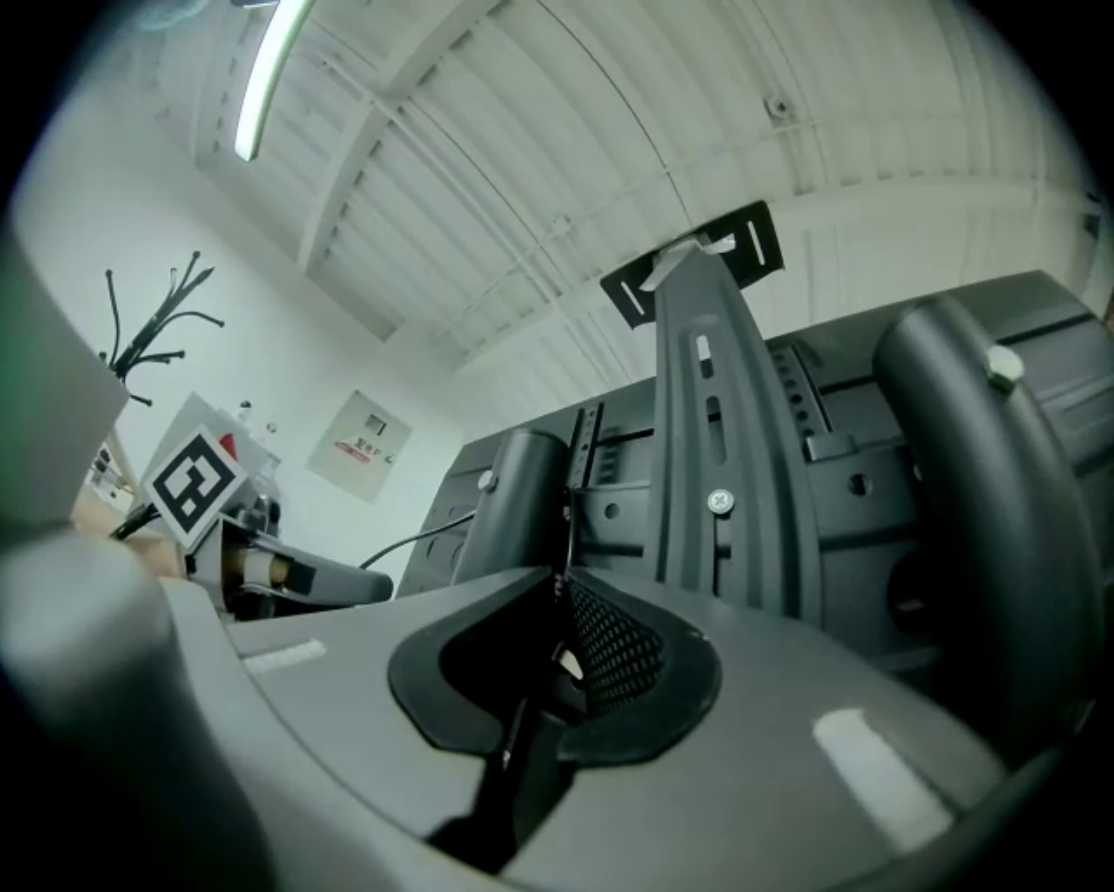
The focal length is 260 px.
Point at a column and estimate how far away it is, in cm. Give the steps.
Pixel: (514, 507)
Endpoints: (479, 501), (557, 524)
Apparent size = √((557 - 479)² + (524 - 501)²) = 81 px
Real size ≈ 4.8 cm
Depth = focal length · real size / apparent size = 260 · 4.8 / 81 = 15.4 cm
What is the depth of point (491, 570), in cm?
12.4
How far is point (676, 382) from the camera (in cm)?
16.1
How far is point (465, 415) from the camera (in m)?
2.147
